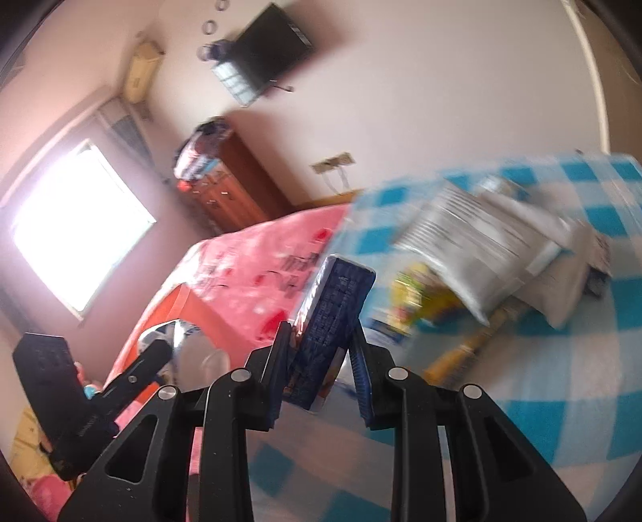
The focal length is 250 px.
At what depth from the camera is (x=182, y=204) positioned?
2.439 m

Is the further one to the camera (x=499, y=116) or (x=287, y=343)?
(x=499, y=116)

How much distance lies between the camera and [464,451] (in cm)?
5.0

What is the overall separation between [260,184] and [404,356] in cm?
202.7

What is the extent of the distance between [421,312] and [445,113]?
1.299m

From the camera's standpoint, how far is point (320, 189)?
1.939 m

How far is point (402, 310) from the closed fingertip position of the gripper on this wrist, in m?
0.117

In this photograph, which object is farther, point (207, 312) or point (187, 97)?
point (187, 97)

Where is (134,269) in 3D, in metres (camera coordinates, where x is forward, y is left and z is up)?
(2.058, 1.993, -0.036)

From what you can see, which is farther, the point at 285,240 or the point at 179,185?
the point at 179,185

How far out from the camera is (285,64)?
42.10 inches

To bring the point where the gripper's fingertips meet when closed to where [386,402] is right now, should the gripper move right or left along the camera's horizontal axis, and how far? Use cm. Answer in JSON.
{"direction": "right", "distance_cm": 2.1}

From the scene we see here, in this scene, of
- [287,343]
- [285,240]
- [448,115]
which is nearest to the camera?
[287,343]

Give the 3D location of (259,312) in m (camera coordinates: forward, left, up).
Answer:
(0.616, 0.164, -0.121)

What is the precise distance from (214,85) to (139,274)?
6.522ft

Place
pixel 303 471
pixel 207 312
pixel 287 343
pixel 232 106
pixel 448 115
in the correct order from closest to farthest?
pixel 287 343
pixel 303 471
pixel 207 312
pixel 448 115
pixel 232 106

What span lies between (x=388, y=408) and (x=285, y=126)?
1.846 meters

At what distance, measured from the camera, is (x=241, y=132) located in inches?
69.16

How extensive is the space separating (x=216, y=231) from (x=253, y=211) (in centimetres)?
86.3

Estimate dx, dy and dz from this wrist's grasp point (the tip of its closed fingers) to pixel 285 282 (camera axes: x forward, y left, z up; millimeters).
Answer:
(506, 98, -8)

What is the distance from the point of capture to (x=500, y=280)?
0.149m

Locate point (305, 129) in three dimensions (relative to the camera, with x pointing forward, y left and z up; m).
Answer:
(1.516, 0.119, 0.940)

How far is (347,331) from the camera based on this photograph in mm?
111

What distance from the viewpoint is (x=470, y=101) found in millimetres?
881

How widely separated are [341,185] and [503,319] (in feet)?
5.735

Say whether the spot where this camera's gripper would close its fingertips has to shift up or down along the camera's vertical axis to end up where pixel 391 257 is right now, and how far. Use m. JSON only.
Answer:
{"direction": "up", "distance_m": 0.047}

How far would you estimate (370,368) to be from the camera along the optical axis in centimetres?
8.9
